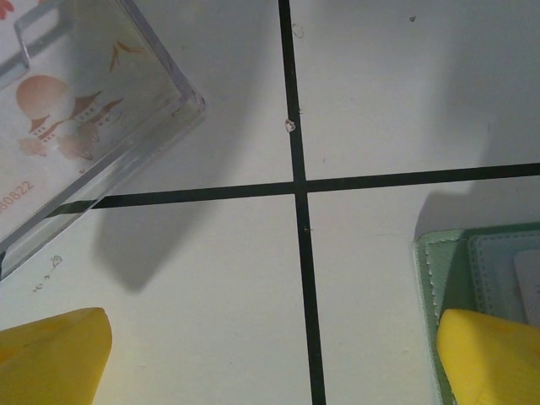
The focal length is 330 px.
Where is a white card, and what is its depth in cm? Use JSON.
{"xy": [526, 261], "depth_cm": 9.2}
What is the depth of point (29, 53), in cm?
8.0
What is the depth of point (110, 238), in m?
0.107
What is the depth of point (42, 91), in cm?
8.5
